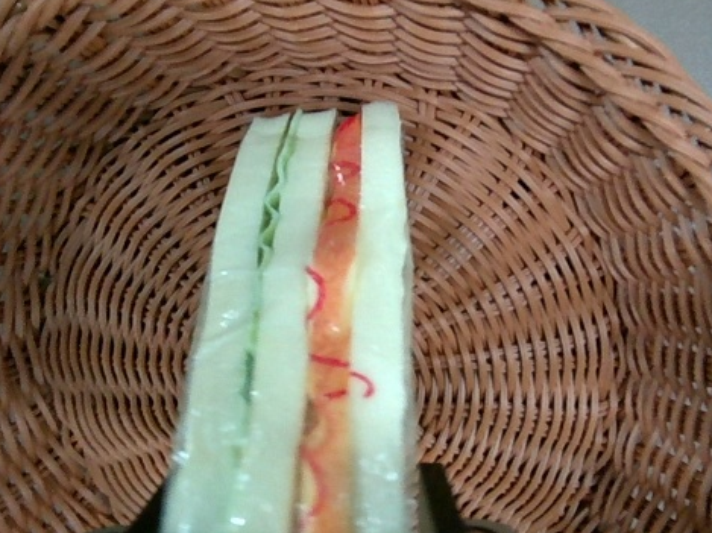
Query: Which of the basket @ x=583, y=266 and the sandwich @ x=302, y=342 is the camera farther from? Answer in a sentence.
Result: The basket is deeper.
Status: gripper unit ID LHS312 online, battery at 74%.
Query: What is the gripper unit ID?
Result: The gripper unit ID is LHS312.
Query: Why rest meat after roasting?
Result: To keep it juicy
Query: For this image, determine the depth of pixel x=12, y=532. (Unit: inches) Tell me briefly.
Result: Somewhere near 8.9 in.
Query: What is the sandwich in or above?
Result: a woven basket
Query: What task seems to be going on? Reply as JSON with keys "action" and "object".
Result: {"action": "pick or place", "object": "sandwich"}
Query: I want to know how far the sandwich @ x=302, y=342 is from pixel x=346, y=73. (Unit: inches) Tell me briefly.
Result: Somewhere around 3.9 in.
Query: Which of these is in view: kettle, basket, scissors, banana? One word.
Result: Basket
